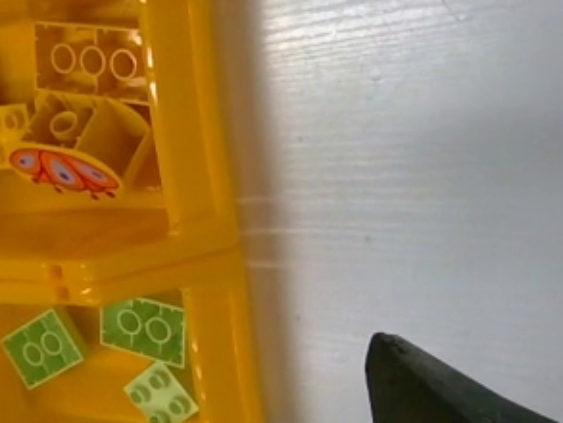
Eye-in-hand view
**So how far away from us is the spot at pixel column 490, row 266 in this picture?
Options: 112.8 centimeters | 31.2 centimeters | 59.3 centimeters**
31.2 centimeters

**Can you tell how far the spot at pixel column 2, row 150 is from the camera?
Options: 22.2 centimeters | 59.0 centimeters | 36.2 centimeters | 13.6 centimeters**
36.2 centimeters

**the spot at pixel column 344, row 33 vs the spot at pixel column 33, row 345, which is further away
Options: the spot at pixel column 33, row 345 | the spot at pixel column 344, row 33**
the spot at pixel column 33, row 345

**How far is the spot at pixel column 512, row 83 from where the picture was taken?
Options: 6.2 centimeters | 10.4 centimeters | 29.2 centimeters | 17.5 centimeters**
29.2 centimeters

